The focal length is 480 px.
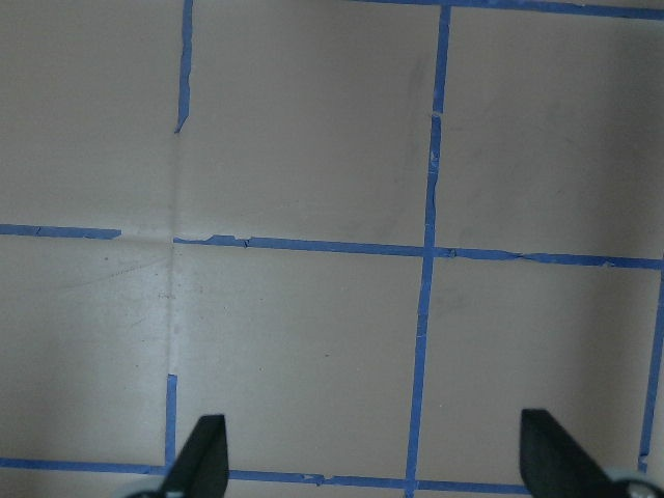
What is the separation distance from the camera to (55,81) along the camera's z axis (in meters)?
0.46

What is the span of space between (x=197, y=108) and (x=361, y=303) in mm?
248

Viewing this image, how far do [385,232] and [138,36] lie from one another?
30.2cm

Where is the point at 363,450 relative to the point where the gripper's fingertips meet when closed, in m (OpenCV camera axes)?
(0.018, 0.149, 0.334)

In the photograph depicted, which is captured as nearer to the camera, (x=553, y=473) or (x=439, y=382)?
(x=553, y=473)

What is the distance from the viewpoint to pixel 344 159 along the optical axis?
469mm

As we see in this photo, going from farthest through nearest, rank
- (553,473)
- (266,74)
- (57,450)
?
(57,450)
(266,74)
(553,473)

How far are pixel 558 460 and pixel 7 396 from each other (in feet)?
1.79

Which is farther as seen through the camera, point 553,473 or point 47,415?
point 47,415

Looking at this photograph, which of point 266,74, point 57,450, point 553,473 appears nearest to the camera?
point 553,473

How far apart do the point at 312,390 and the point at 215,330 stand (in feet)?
0.38

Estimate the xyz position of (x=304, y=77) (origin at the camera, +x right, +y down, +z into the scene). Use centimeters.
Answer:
(-2.8, -16.5, 46.3)

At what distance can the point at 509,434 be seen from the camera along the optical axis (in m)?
0.49

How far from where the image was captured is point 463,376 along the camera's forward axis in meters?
0.49

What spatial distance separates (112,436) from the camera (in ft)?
1.61

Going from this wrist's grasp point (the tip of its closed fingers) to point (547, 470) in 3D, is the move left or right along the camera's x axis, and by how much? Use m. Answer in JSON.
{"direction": "right", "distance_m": 0.044}

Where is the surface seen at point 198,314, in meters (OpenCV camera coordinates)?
(-0.135, 0.066, 0.482)

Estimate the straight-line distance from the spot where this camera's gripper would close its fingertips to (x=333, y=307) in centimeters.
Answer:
32.2

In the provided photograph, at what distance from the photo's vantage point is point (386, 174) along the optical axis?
47.1 centimetres

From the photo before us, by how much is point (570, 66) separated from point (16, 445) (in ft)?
2.20

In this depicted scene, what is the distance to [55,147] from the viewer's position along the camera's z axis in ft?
1.53

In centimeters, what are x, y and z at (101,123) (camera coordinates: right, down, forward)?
(-22.5, -12.1, 46.6)

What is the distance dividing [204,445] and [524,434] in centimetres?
9.1

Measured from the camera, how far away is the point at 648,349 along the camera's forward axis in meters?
0.49

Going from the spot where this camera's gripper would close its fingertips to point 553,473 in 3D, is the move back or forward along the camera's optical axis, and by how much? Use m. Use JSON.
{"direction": "back", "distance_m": 0.037}

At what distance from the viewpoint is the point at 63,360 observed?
1.592 ft
